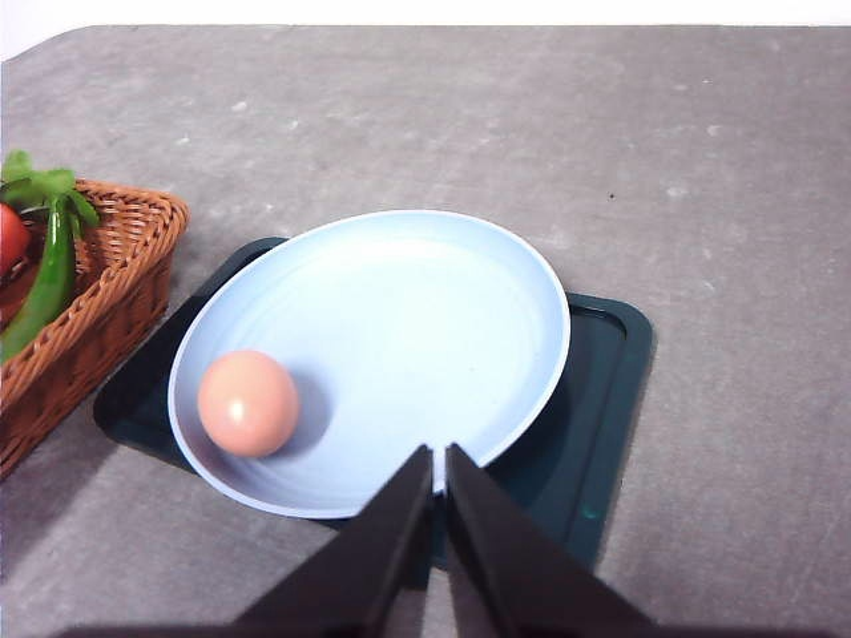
1. Looking at the picture, what's the actual width of the tan egg? I need it in centimeters. Just the number.
4.4
2. Which would the camera see as farther away: the brown wicker basket or the green pepper?
green pepper
